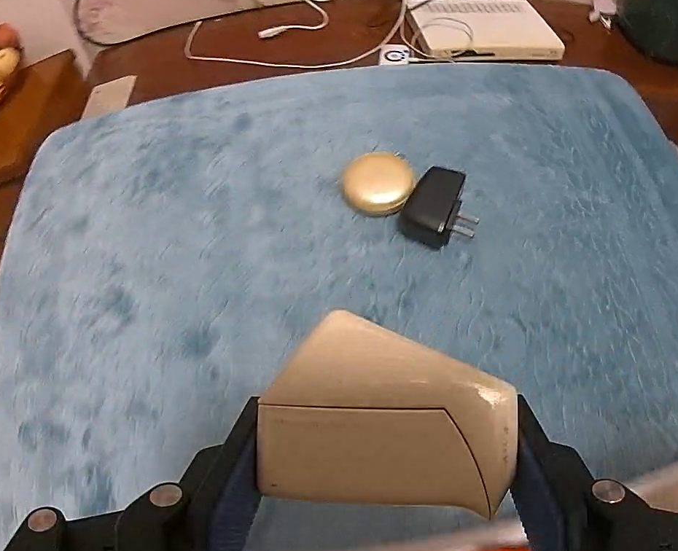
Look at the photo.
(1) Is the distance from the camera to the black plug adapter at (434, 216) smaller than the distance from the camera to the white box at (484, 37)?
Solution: Yes.
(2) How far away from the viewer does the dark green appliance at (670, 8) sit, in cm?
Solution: ~72.3 cm.
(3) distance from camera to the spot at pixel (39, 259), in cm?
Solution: ~33.6 cm.
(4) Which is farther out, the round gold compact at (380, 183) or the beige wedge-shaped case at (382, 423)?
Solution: The round gold compact.
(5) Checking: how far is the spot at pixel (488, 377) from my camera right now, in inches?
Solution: ~3.8 in.
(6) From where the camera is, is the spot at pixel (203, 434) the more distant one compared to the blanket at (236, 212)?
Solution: No.
